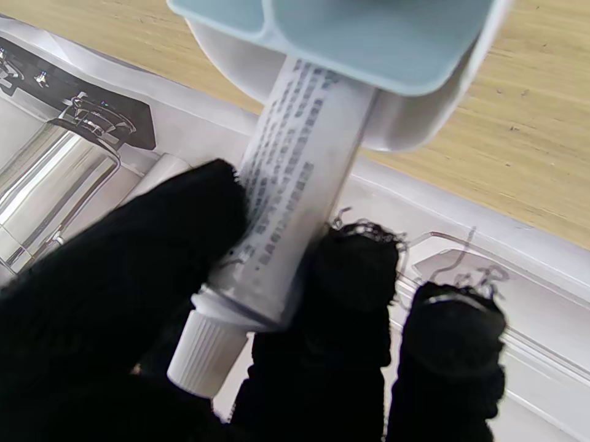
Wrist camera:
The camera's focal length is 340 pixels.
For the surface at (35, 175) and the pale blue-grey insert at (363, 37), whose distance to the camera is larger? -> I think the surface at (35, 175).
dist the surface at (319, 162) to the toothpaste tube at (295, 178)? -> They're about 0.8 centimetres apart.
